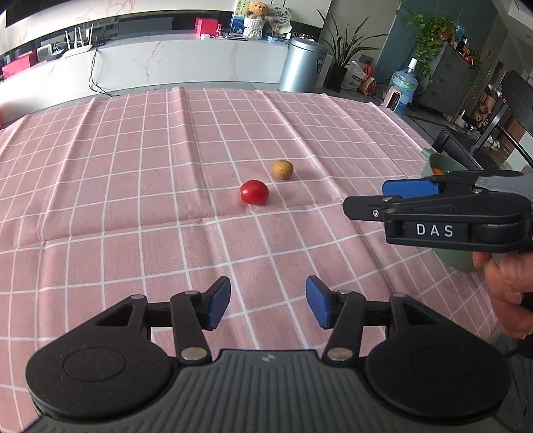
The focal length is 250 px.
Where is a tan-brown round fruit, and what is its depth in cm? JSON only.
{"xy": [282, 169], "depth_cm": 29.4}
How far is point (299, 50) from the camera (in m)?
1.278
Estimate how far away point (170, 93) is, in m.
0.407
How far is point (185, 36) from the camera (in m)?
1.221
